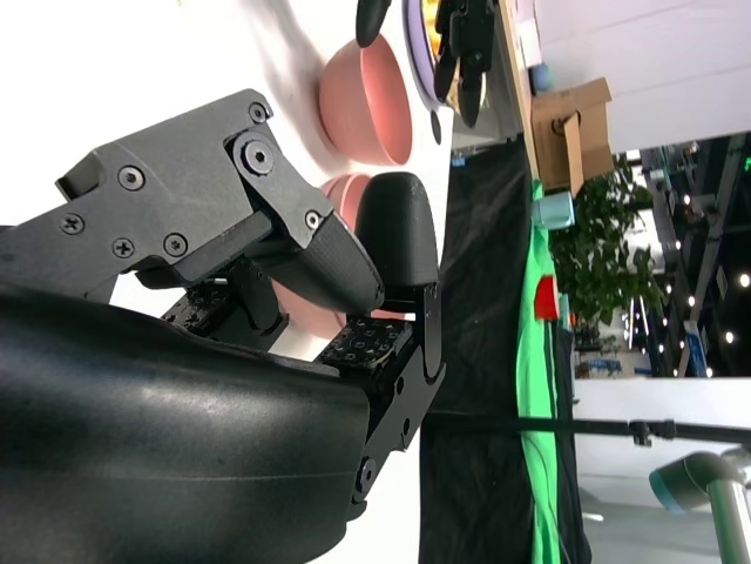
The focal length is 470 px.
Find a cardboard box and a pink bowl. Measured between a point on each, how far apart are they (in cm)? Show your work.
Cardboard box: pixel (569, 118), depth ≈ 167.7 cm
Pink bowl: pixel (364, 102), depth ≈ 35.8 cm
Gap across the image ≈ 84.9 cm
Depth gap = 167.7 − 35.8 = 131.9 cm
Total distance = √(gap across the image² + depth gap²) = √(84.9² + 131.9²) = 156.9 cm
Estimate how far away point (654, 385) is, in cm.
164.3
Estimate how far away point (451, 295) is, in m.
0.948
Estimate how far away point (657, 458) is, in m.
1.644
